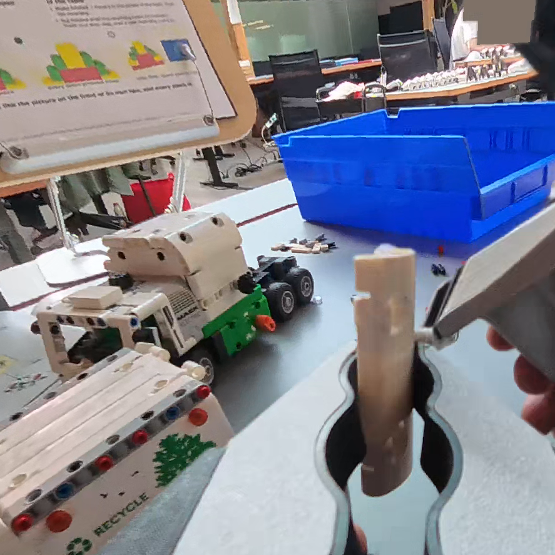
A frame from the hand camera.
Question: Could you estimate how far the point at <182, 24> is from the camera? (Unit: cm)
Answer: 69.9 cm

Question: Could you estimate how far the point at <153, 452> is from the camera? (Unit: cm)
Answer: 22.0 cm

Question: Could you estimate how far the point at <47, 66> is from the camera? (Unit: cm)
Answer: 63.5 cm

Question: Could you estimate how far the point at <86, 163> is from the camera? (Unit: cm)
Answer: 60.7 cm

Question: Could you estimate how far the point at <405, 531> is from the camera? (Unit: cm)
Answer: 19.6 cm

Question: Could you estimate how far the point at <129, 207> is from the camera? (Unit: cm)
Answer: 449.8 cm

